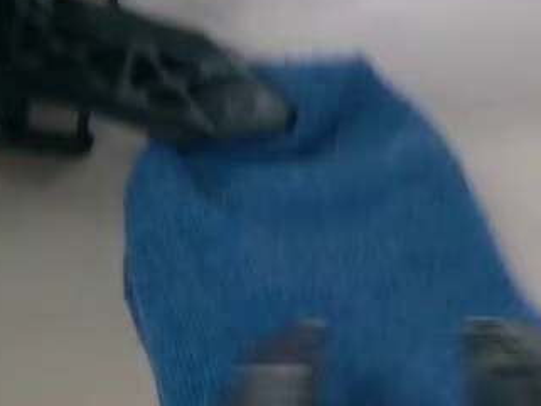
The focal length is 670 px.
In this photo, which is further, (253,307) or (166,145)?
(166,145)

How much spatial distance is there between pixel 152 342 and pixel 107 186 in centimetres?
6.6

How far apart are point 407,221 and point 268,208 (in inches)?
1.31

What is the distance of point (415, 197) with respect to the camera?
158mm

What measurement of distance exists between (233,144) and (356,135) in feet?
0.111

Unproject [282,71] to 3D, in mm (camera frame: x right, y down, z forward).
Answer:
(4, -40, 209)

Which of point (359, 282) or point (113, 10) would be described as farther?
point (113, 10)

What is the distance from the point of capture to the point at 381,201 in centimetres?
15.9

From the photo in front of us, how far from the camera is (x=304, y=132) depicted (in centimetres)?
18.2

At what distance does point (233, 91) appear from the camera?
0.188 meters

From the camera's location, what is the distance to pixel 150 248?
0.552 ft

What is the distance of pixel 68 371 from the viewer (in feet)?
0.489

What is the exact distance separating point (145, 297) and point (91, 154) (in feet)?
0.226

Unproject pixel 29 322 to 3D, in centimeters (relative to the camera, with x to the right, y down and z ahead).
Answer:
(-5.8, 2.9, 16.3)

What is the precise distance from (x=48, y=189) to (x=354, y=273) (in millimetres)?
104

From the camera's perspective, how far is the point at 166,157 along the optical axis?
19.3 centimetres

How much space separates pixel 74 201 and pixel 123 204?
0.017 metres

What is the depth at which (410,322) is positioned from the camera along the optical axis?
0.421 feet

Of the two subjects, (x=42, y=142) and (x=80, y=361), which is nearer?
(x=80, y=361)

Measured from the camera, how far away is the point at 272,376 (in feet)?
0.256

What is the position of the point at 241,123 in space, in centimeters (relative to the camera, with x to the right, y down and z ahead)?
(-0.7, -2.1, 18.5)
